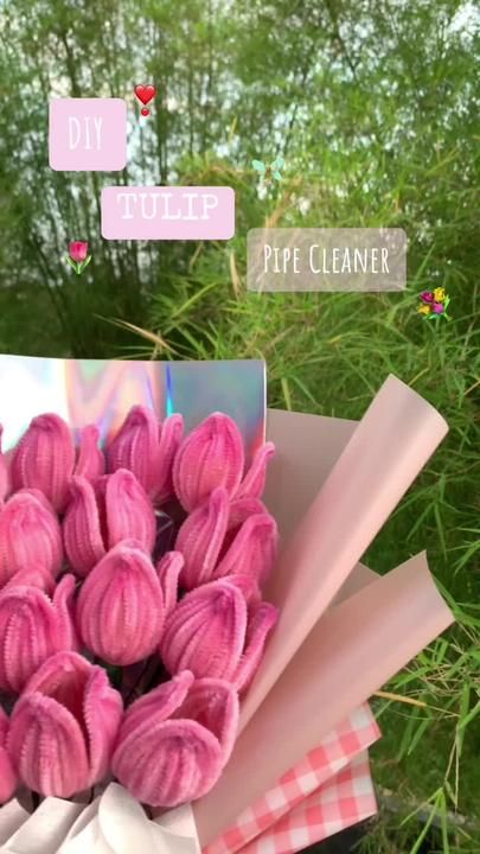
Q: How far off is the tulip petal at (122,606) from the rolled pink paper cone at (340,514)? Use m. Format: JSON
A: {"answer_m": 0.107}
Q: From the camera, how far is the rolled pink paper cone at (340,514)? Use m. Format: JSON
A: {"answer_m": 0.691}
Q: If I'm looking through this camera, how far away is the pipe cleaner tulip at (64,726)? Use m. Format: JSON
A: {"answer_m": 0.642}
